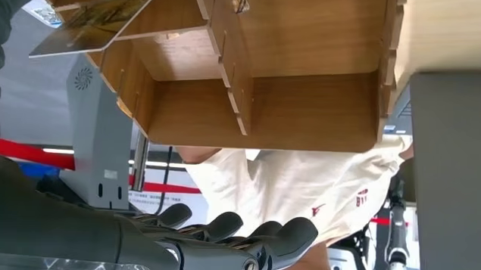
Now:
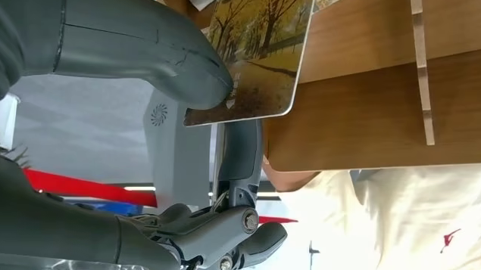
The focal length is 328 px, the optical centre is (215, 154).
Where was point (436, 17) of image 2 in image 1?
[254, 52]
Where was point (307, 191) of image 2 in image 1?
[208, 165]
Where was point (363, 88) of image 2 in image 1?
[215, 90]
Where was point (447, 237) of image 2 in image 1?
[314, 209]
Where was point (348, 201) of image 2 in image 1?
[241, 176]
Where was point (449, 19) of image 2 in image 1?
[263, 54]
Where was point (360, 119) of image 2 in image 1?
[210, 112]
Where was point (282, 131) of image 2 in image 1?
[156, 114]
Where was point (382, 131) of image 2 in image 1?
[222, 122]
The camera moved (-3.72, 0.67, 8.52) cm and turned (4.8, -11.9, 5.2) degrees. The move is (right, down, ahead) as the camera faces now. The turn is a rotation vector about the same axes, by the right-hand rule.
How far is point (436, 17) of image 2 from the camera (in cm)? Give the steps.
In image 1: (254, 52)
Lens distortion: small
Corrected for the turn = (254, 52) rotated by (-4.8, 11.9, -5.2) degrees = (315, 71)
Disparity in x = 315 - 436 = -121 px
Pixels from centre = 315 - 215 = 100 px
Depth = (focal length * move right - pixels from centre * move ahead) / disparity = (328 * (-3.72) - 100 * 8.52) / (-121) = (-1220.16 - 852) / (-121) = -2072.16 / (-121) = 17.1 cm
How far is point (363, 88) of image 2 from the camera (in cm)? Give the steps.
In image 1: (215, 90)
Lens distortion: small
Corrected for the turn = (215, 90) rotated by (-4.8, 11.9, -5.2) degrees = (279, 114)
Disparity in x = 279 - 363 = -84 px
Pixels from centre = 279 - 215 = 64 px
Depth = (focal length * move right - pixels from centre * move ahead) / disparity = (328 * (-3.72) - 64 * 8.52) / (-84) = (-1220.16 - 545.28) / (-84) = -1765.44 / (-84) = 21.0 cm
